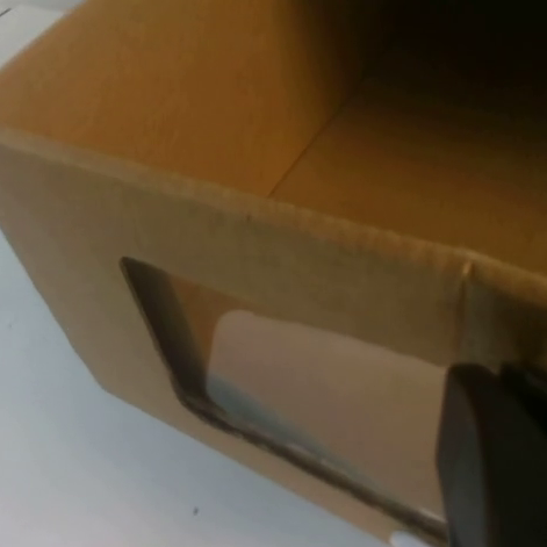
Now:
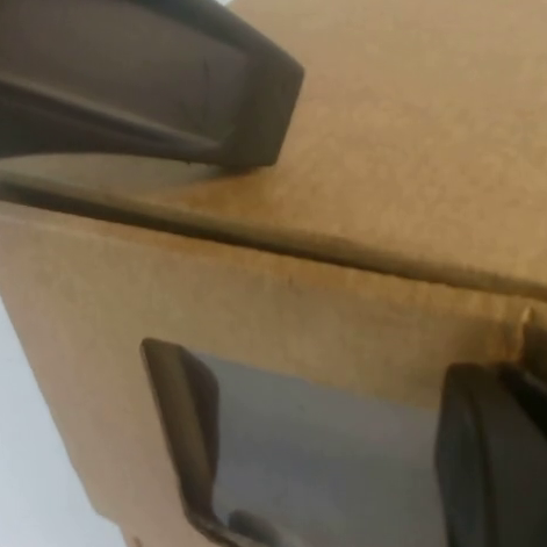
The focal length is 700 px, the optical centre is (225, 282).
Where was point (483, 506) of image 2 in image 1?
on the gripper
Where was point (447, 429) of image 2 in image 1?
on the gripper
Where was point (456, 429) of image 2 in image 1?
on the gripper
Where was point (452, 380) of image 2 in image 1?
on the gripper
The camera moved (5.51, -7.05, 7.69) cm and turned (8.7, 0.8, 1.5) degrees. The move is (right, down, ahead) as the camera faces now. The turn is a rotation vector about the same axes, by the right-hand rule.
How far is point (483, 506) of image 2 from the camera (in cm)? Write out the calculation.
In image 1: it moves with the camera, so can't triangulate
Depth by eye ≈ 8.2 cm
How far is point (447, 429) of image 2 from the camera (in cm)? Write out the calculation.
In image 1: it moves with the camera, so can't triangulate
Depth by eye ≈ 11.7 cm
